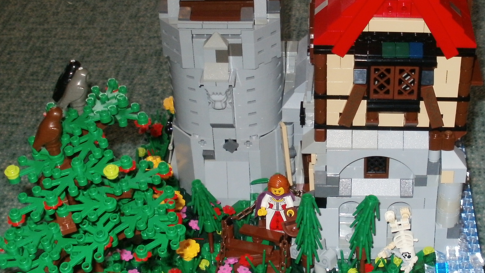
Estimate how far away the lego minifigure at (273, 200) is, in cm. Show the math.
Edge pixels: (277, 172), (287, 233)
Actual span ≈ 4.3 cm
Span in pixels = √((287 − 277)² + (233 − 172)²) = 62 px
Focal length ≈ 860 px
Depth = focal length × actual span / span in pixels = 860 × 4.3 / 62 = 59.6 cm
